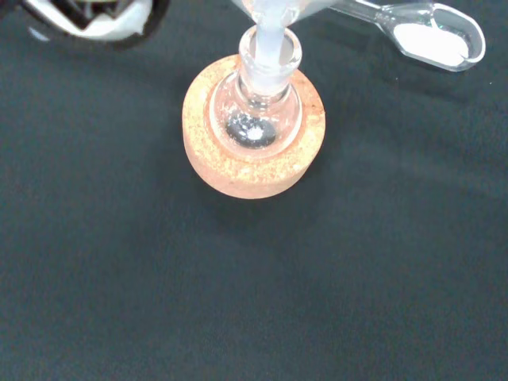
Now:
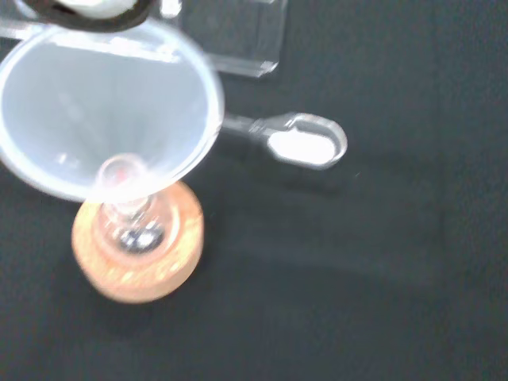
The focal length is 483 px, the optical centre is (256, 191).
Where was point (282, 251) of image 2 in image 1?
[401, 160]
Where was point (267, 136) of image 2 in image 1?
[392, 25]
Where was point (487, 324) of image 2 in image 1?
out of view
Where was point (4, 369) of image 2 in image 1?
[104, 256]
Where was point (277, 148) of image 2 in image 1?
[402, 42]
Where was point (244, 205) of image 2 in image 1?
[361, 105]
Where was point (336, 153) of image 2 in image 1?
[471, 54]
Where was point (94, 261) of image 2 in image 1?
[208, 150]
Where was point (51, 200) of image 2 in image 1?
[148, 75]
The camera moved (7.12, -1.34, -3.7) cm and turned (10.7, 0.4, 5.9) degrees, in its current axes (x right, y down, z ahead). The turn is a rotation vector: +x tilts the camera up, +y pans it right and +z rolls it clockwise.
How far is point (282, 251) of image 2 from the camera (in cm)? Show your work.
Same point in image 1: (401, 160)
Lens distortion: small
Corrected for the turn = (401, 160) rotated by (-10.7, -0.4, -5.9) degrees = (398, 236)
Parallax in x = 398 − 282 = 116 px
Pixels from centre = 398 − 256 = 142 px
Depth = (focal length × move right − pixels from centre × move ahead) / parallax = (483 × 7.12 − 142 × (-3.7)) / 116 = (3438.96 − (-525.4)) / 116 = 3964.36 / 116 = 34.2 cm
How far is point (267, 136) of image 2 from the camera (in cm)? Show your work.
Same point in image 1: (392, 25)
Lens distortion: small
Corrected for the turn = (392, 25) rotated by (-10.7, -0.4, -5.9) degrees = (370, 109)
Parallax in x = 370 − 267 = 103 px
Pixels from centre = 370 − 256 = 114 px
Depth = (focal length × move right − pixels from centre × move ahead) / parallax = (483 × 7.12 − 114 × (-3.7)) / 103 = (3438.96 − (-421.8)) / 103 = 3860.76 / 103 = 37.5 cm
